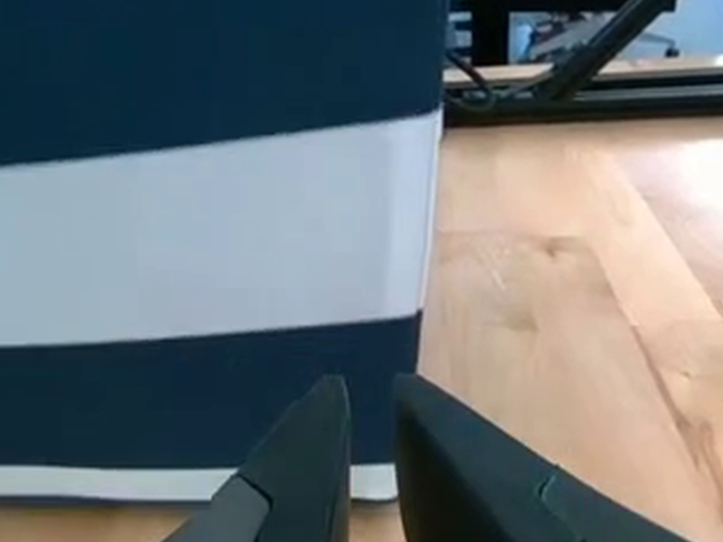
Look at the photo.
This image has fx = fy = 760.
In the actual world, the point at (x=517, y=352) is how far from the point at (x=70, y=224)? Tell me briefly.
Approximately 9.7 inches.

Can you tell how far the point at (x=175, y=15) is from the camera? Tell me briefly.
About 6.9 inches.

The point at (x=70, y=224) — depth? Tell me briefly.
8.1 inches from the camera.

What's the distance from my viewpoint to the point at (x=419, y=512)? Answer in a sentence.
The depth is 3.6 inches.

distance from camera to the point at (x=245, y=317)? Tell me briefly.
Close to 9.0 inches.

